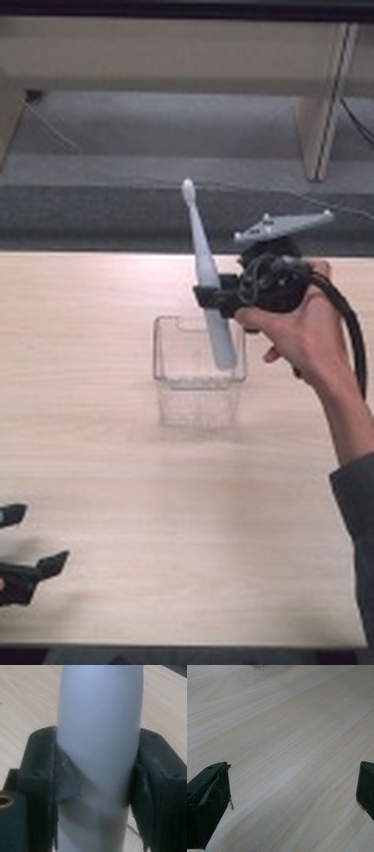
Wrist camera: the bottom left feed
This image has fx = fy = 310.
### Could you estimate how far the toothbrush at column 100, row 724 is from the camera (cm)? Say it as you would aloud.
eight centimetres

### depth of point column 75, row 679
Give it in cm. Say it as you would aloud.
eight centimetres

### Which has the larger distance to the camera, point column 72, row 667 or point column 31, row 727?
point column 31, row 727

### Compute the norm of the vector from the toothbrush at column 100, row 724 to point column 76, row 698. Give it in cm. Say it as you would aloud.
one centimetre

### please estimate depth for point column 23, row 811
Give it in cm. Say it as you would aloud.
seven centimetres

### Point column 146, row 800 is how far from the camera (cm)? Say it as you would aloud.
nine centimetres

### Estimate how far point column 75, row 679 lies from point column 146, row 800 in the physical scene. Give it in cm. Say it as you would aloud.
four centimetres

